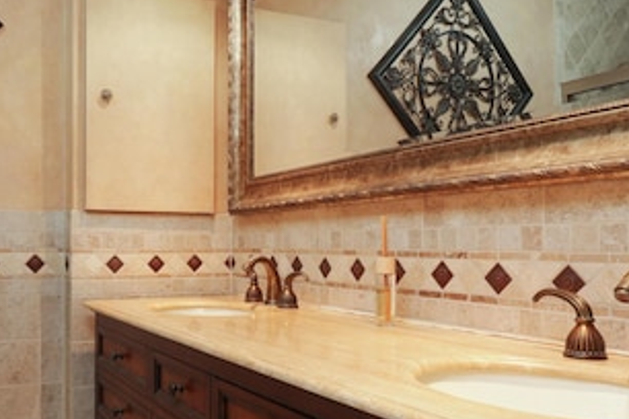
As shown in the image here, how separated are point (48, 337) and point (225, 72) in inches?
47.1

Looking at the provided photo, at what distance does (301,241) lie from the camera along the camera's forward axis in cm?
204

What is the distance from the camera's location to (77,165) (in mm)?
2062

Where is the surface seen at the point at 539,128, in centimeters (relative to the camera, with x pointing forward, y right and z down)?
(130, 43, -15)

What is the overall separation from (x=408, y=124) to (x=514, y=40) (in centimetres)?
33

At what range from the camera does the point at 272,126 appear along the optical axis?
2.15 m

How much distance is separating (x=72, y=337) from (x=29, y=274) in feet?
0.96

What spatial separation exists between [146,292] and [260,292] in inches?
17.2

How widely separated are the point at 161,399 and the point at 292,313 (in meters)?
0.52

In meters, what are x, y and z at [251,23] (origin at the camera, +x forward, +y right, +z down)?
(2.25, -0.24, -0.66)

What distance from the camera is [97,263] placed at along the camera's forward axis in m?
2.07

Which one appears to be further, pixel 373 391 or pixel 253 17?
pixel 253 17

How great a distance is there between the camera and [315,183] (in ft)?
6.29

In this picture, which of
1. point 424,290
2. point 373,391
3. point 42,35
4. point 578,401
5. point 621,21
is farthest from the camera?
point 42,35

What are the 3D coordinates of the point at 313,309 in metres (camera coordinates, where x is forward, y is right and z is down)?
(1.91, -0.01, 0.31)

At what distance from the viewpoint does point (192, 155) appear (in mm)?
2280

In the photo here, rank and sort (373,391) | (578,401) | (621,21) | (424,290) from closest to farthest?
(373,391) → (578,401) → (621,21) → (424,290)

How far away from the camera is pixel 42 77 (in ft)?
7.02

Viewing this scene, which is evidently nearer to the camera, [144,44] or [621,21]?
[621,21]

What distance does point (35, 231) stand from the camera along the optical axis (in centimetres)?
209

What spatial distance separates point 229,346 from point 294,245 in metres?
0.96

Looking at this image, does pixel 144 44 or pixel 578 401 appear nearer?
pixel 578 401

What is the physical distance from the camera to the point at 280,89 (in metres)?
2.13
